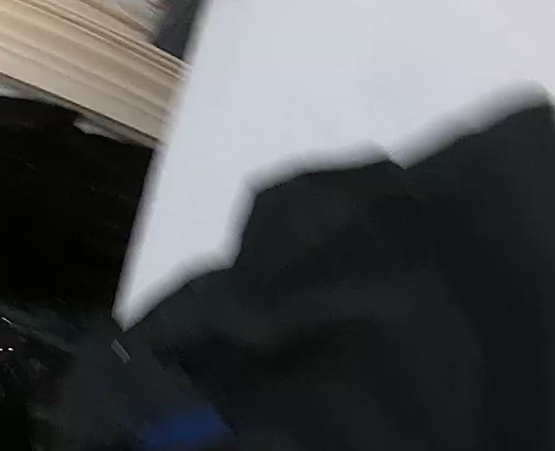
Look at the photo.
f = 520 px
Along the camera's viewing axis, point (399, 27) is 14 inches out.
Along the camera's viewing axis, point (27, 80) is 63 inches out.
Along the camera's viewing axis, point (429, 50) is 12 inches out.
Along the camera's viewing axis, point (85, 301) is 49 inches out.
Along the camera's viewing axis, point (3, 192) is 45 inches out.
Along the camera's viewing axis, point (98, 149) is 55 inches out.
